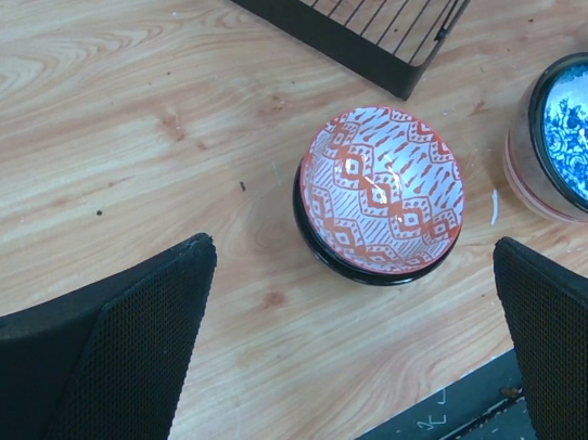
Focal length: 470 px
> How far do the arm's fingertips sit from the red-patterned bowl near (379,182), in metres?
0.216
